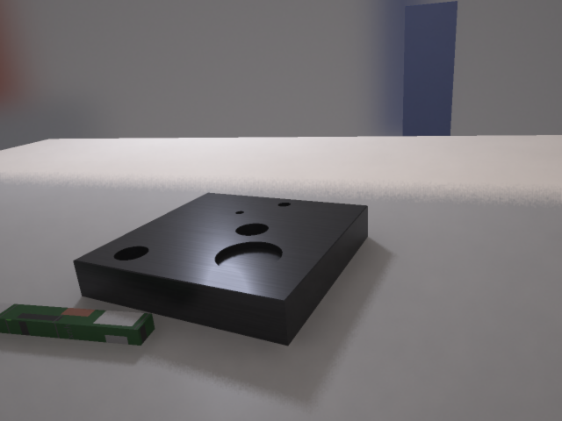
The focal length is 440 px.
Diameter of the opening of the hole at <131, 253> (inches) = 0.7
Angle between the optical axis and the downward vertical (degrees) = 71
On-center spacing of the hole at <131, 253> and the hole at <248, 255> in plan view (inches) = 2.5
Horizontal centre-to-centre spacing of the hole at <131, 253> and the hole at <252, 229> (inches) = 2.6
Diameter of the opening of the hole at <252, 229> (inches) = 0.7
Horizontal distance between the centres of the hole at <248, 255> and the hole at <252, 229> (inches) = 1.4
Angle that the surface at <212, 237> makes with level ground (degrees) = 0
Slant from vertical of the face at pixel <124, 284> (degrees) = 0
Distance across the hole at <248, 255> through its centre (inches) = 1.3
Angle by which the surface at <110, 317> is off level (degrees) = 0
